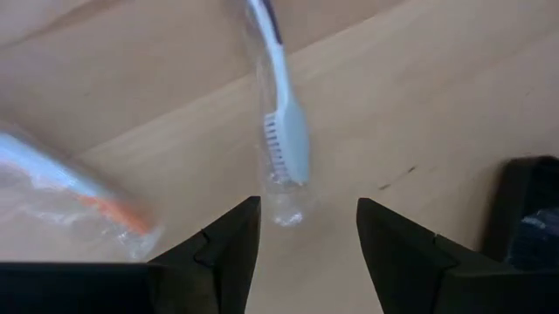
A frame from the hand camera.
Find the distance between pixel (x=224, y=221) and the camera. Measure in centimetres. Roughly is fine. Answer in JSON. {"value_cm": 8}
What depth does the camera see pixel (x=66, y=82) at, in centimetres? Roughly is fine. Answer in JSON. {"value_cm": 11}
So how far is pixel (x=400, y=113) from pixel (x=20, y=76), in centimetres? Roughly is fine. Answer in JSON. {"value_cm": 16}
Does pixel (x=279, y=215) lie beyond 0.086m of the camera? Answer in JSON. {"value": true}
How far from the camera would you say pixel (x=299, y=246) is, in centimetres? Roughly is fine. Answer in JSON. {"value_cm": 13}
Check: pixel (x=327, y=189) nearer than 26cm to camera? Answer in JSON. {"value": true}
